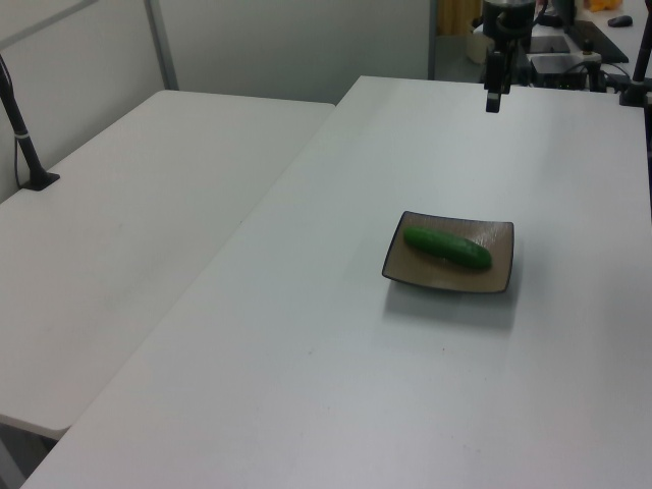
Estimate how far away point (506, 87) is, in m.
1.100
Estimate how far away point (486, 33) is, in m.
0.998
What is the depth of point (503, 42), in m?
0.984
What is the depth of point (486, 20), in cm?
99.1
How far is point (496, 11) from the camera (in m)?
0.966
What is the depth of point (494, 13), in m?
0.971
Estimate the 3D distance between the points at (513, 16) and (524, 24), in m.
0.024
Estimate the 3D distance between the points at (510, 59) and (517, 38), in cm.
3.6
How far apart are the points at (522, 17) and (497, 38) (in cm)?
4.6
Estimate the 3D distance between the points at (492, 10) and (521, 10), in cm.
4.3
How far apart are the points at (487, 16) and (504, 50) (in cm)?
6.0
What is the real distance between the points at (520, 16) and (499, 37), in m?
0.041
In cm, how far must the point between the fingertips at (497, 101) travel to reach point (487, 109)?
4.9
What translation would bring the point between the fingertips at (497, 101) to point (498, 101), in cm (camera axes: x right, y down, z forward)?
-1.2, 1.2, -5.1
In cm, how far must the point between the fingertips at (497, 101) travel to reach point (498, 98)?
5.5
